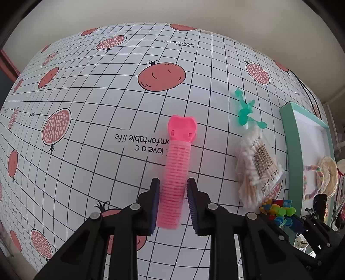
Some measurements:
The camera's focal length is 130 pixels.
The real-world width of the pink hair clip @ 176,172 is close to 2.1 centimeters.
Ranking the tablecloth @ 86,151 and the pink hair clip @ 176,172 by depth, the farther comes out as the tablecloth.
